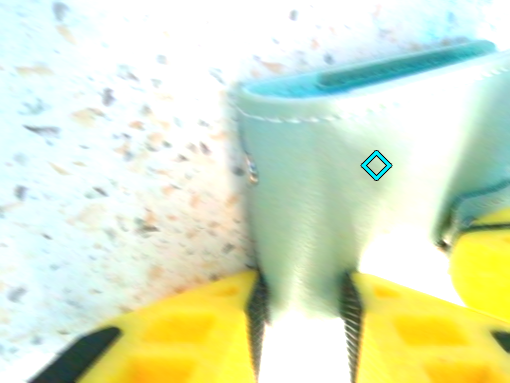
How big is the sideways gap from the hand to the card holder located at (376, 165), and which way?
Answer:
14 mm right.
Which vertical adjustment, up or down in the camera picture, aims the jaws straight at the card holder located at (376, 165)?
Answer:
Up.
